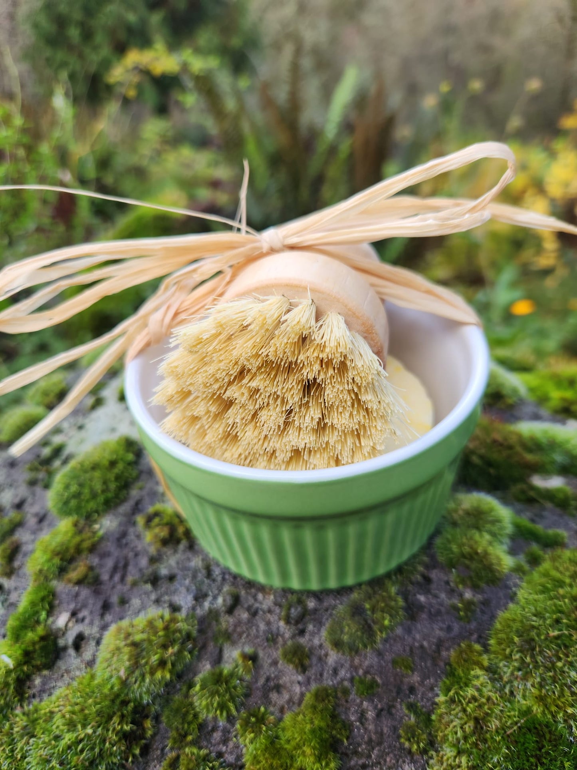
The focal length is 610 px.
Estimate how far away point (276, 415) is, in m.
0.145
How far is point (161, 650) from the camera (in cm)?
16.5
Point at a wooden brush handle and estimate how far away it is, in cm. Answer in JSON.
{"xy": [321, 289], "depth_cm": 14.8}
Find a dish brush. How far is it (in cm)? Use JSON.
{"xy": [285, 369], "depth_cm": 14.6}
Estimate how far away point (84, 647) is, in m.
0.168
